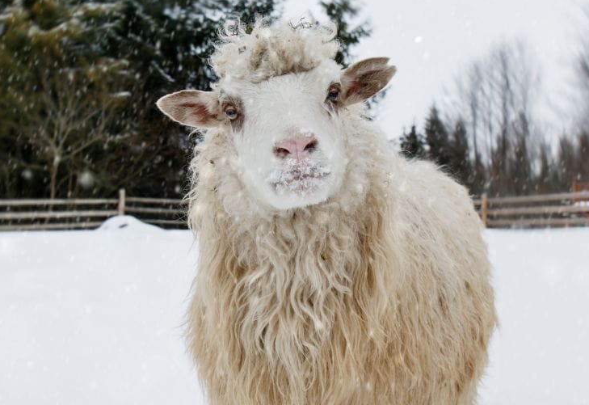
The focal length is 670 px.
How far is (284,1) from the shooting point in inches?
792

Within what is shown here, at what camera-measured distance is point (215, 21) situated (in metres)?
19.6

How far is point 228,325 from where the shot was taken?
2873mm

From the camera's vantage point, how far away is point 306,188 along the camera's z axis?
8.03ft

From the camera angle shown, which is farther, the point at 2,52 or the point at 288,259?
the point at 2,52

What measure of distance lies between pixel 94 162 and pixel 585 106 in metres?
20.6

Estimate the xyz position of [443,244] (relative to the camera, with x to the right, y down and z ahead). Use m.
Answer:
(0.79, 0.22, 3.54)

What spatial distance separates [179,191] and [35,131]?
4541 mm

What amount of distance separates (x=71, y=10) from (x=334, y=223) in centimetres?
1730

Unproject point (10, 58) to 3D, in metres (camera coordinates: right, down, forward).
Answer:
(-7.32, -3.71, 17.19)

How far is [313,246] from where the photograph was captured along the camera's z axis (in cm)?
275

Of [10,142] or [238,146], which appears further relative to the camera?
[10,142]

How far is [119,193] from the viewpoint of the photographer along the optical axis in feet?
56.4

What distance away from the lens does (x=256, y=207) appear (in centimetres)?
274

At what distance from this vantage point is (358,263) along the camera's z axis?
287 cm

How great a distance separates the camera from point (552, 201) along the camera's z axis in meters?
26.3

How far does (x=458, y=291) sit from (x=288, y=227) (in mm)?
1202

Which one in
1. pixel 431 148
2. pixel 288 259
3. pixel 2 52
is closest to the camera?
pixel 288 259

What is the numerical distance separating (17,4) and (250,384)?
1782 cm

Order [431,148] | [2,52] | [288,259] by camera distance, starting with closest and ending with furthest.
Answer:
[288,259], [2,52], [431,148]

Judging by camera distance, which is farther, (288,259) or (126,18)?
(126,18)

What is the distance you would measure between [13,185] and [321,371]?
1776 cm

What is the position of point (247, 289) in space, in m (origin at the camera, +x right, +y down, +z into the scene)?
(-0.20, 0.38, 2.84)
